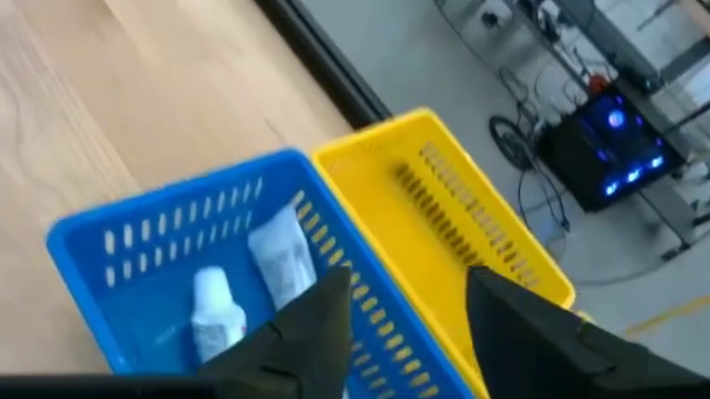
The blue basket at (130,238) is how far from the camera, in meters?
Roughly 0.18 m
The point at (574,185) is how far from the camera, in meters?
Roughly 2.14 m
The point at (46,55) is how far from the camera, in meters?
Roughly 0.24 m
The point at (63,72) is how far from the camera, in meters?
Roughly 0.24 m
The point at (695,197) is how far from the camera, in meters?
Roughly 2.59 m
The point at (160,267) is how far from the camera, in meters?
Roughly 0.21 m
